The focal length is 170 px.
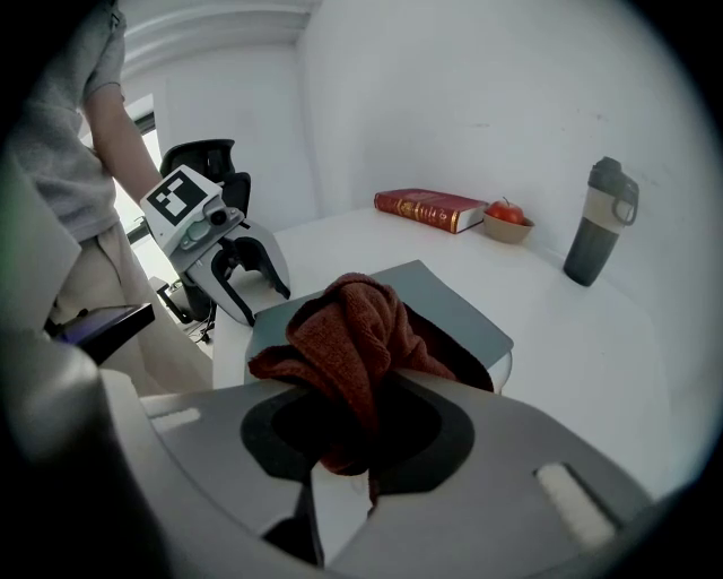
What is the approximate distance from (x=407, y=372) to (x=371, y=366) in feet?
0.073

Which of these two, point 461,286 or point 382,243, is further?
point 382,243

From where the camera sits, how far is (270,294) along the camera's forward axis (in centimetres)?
21.7

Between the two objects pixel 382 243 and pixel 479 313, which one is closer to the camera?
pixel 479 313

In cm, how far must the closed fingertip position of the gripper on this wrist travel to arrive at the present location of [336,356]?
3.0

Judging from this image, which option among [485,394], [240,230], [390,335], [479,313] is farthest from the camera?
[240,230]

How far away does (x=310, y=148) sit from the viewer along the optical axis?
1028mm

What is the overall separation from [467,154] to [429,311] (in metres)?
0.475

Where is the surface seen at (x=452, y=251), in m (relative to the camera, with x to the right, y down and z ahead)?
(0.158, -0.060, 0.277)

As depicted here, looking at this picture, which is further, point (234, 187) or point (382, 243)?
point (234, 187)

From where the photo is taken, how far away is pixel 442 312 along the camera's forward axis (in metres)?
0.156

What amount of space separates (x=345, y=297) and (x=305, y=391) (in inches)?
2.23

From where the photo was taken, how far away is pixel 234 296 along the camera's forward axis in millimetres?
158

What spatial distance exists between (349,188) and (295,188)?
59.4cm

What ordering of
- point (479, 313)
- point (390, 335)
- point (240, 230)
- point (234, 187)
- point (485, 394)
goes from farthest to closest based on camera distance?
point (234, 187) → point (240, 230) → point (479, 313) → point (390, 335) → point (485, 394)

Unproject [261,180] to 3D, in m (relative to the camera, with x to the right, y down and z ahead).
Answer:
(-0.745, -0.779, 1.038)

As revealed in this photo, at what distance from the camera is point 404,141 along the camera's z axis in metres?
0.481

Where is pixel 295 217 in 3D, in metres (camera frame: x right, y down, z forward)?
(-0.547, -0.557, 1.290)

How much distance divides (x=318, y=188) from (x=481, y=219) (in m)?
1.184

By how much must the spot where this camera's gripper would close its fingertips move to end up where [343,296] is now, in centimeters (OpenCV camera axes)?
(-0.5, -4.6, -0.1)

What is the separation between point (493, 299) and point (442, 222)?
22.2 centimetres

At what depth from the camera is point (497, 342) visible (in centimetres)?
12.2

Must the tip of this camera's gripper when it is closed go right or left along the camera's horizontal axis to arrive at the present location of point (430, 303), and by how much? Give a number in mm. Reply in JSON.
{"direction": "right", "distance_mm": 77}

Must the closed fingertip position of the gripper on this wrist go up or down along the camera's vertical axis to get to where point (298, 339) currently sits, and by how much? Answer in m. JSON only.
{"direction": "up", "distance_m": 0.024}

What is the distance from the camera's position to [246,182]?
2.117 feet

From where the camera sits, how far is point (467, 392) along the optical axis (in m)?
0.064

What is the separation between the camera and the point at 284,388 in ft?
0.226
